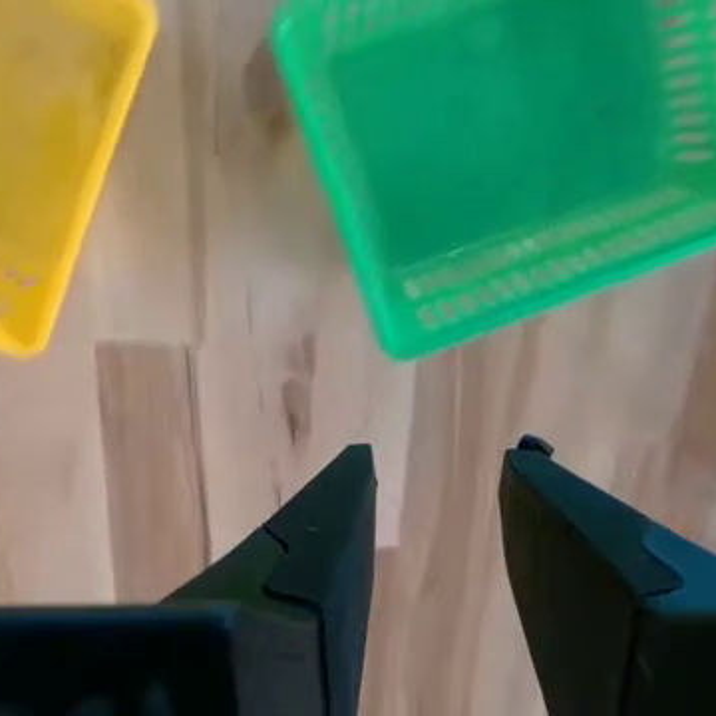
<question>What is the up/down distance the TCP must travel in the tool frame to align with the green basket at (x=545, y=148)?</question>
<answer>You need 4.5 centimeters up.</answer>
<question>What is the depth gap between the gripper fingertips and the green basket, along the approach direction only?</question>
<answer>17.2 centimeters in the pointing direction.</answer>
<question>gripper has to go right for the green basket?</question>
<answer>yes</answer>
